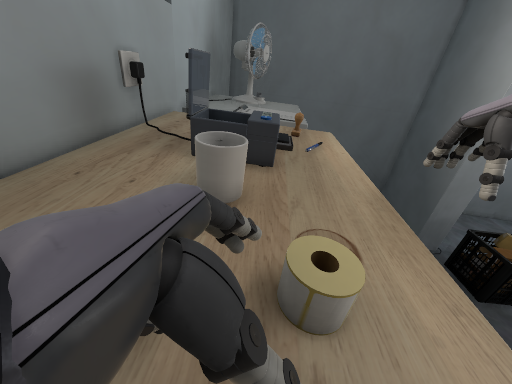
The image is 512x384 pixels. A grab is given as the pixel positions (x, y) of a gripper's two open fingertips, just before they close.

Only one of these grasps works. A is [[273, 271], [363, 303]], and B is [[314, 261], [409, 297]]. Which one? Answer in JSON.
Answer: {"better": "A", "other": "finger_hits_object"}

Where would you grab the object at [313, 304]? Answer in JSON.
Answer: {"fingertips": [[273, 263], [366, 308]]}

